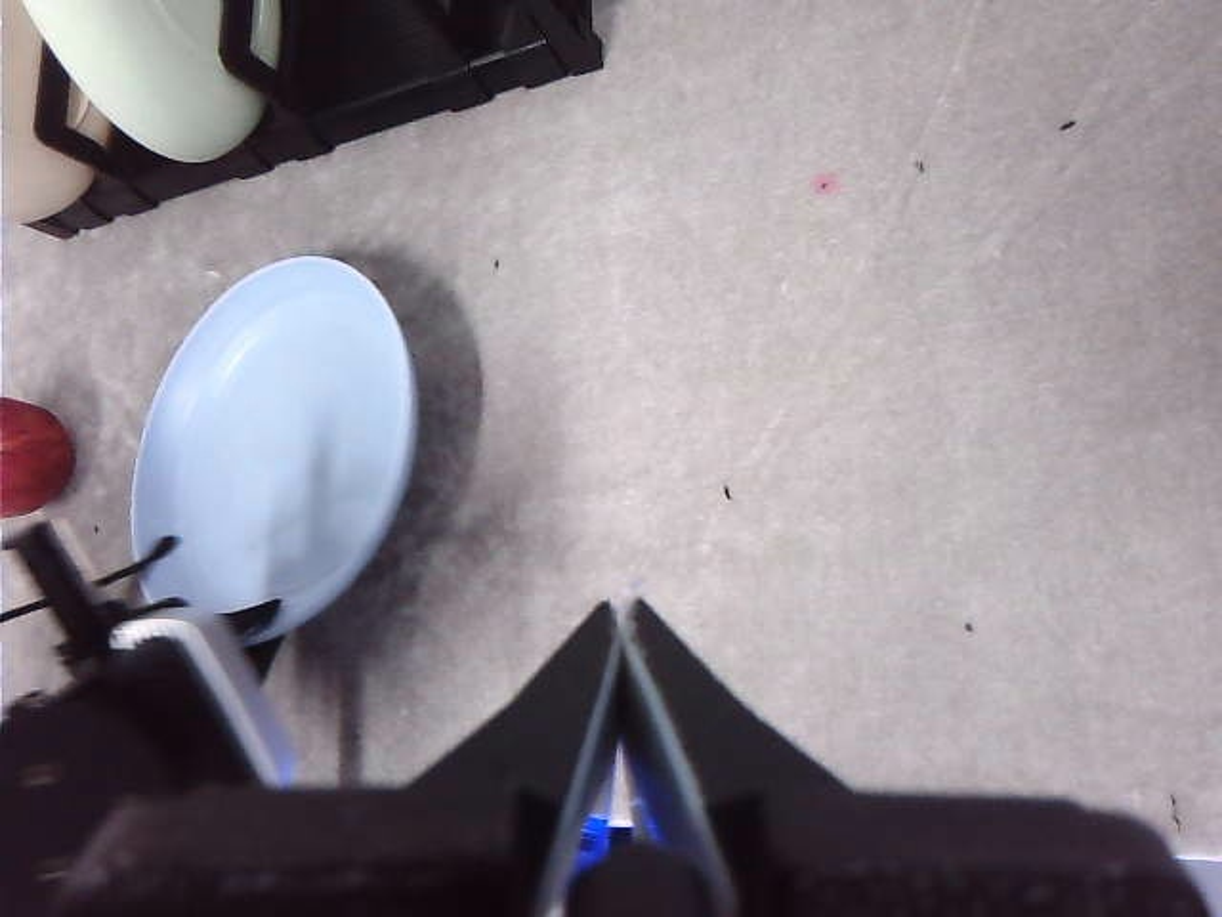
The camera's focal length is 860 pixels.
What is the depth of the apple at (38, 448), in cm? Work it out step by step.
Physical size ~ 5.9 cm
Endpoints: (38, 407), (38, 509)
Size in the image = 509 - 407 = 102 px
Depth = focal length * physical size / size in the image = 860 * 5.9 / 102 = 49.7 cm
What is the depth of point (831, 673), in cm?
32.3
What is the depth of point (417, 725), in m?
0.397
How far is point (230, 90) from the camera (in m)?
0.417
